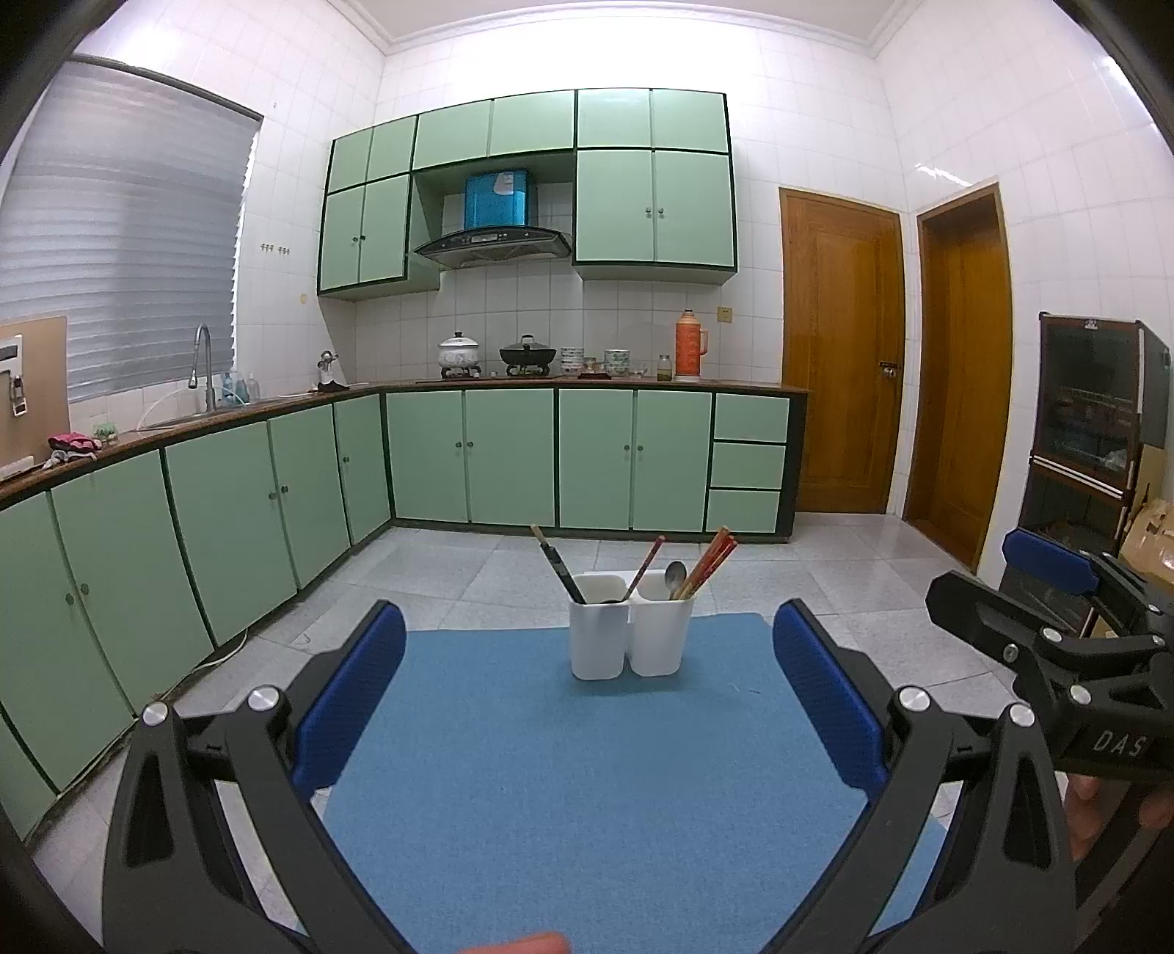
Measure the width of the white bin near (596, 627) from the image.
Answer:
around 6.9 cm
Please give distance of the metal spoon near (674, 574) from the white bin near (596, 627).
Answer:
around 12.4 cm
